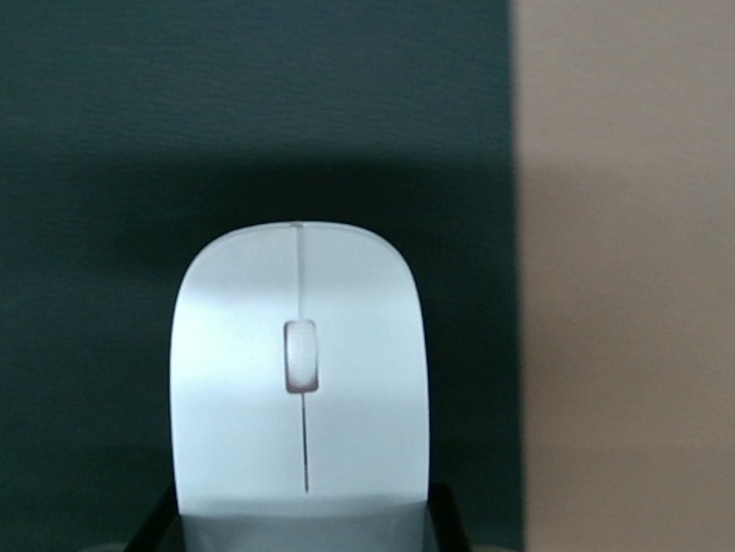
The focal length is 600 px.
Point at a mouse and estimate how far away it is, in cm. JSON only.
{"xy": [301, 407], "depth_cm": 12.7}
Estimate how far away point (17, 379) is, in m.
0.16
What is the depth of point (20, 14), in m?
0.13
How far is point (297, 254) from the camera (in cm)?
12.7
